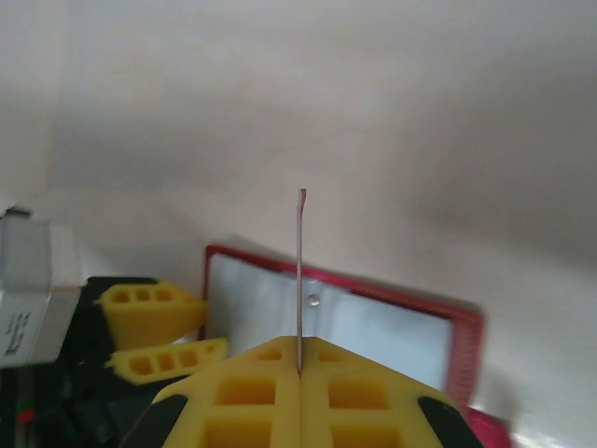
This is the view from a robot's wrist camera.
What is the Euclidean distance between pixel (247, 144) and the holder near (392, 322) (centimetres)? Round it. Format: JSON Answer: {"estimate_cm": 13}
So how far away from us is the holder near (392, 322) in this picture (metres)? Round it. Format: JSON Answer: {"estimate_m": 0.17}
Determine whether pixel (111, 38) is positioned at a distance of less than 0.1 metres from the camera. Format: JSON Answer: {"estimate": false}
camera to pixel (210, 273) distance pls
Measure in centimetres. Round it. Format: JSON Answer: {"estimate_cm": 23}
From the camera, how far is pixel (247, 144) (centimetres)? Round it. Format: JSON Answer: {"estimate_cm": 21}
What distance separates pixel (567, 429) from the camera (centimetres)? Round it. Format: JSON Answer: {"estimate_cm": 13}
